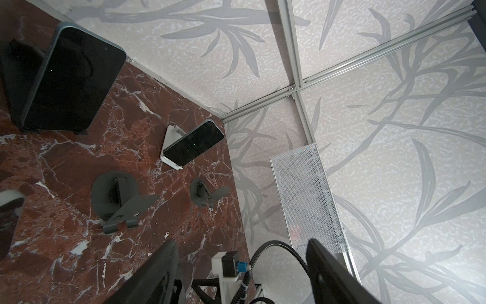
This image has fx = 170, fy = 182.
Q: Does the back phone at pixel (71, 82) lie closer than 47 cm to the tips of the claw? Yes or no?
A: Yes.
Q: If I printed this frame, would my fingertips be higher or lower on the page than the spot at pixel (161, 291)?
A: Higher.
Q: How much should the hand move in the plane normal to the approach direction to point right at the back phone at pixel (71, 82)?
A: Left by 21.4 cm, up by 6.4 cm.
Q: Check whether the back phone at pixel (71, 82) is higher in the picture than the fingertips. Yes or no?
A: Yes.
